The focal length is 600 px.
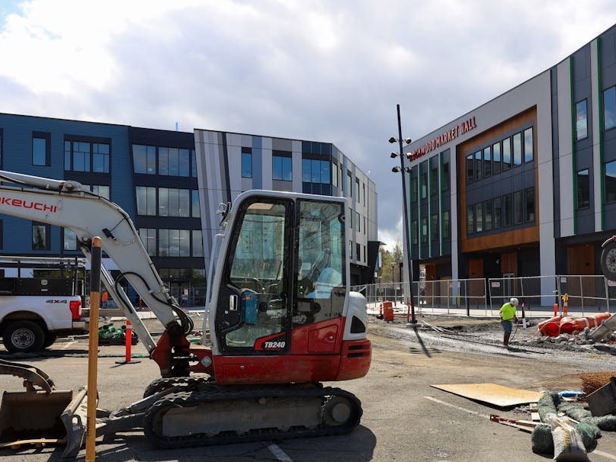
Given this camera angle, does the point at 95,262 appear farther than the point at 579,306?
No

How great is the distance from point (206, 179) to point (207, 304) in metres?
50.5

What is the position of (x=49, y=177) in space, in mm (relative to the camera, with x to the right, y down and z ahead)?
(-22249, -4634, 53073)

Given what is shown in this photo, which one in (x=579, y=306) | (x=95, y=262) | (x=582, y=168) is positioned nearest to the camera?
(x=95, y=262)

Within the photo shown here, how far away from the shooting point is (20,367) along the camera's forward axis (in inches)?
281

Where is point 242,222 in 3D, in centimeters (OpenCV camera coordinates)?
(-76, -10, 703)

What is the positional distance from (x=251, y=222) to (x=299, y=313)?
47.5 inches

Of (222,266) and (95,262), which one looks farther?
(222,266)

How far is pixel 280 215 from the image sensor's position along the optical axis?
23.5 ft

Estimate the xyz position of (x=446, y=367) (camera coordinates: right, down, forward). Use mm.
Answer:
(3250, 3197, 13820)

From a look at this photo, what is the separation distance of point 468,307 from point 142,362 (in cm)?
1914

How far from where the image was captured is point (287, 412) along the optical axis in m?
7.01

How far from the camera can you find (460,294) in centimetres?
3195

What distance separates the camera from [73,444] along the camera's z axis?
6.30 metres

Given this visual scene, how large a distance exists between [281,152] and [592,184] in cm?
3311

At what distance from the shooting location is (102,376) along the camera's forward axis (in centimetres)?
1233

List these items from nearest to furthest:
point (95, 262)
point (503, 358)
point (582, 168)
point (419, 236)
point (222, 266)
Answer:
point (95, 262)
point (222, 266)
point (503, 358)
point (582, 168)
point (419, 236)

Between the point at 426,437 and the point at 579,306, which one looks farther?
the point at 579,306

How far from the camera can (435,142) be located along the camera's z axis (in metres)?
46.8

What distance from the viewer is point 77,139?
53773 mm

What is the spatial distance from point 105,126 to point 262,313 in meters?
51.8

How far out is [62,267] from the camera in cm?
1890

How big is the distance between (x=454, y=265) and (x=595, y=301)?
757 inches
